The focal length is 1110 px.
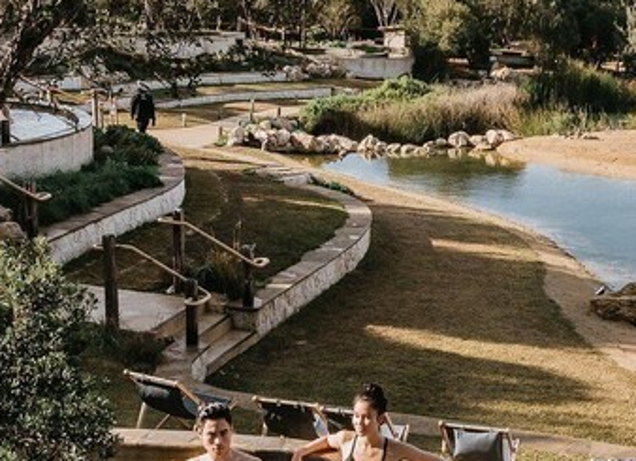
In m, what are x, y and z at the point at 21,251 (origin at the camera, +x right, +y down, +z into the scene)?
(-0.92, 0.07, 3.51)

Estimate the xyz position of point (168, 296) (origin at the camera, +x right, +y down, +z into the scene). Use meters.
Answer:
(-1.87, 0.84, 14.06)

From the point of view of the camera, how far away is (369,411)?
741 centimetres

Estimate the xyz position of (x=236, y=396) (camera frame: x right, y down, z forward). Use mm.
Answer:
(-790, 1602, 10691)

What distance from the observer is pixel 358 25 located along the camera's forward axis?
206 ft

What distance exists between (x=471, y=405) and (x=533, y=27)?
141 ft

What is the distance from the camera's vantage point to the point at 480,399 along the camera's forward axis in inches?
463

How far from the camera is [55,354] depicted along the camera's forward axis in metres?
3.09

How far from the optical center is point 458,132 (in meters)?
38.0

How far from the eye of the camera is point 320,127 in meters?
36.4

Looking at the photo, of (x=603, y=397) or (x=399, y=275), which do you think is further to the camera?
(x=399, y=275)

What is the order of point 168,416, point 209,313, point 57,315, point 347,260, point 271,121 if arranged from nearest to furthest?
1. point 57,315
2. point 168,416
3. point 209,313
4. point 347,260
5. point 271,121

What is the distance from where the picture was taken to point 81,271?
597 inches

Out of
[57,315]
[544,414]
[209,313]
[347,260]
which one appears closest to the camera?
[57,315]

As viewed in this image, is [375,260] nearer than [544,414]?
No

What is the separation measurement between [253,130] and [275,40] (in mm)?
11720

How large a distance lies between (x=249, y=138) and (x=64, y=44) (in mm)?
26177

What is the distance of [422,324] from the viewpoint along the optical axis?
48.7ft

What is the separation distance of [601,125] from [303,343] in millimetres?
29059

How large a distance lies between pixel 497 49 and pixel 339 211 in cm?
3983

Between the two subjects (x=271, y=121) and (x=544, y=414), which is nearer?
(x=544, y=414)

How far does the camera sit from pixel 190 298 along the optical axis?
12514mm

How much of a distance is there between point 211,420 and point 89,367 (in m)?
3.83
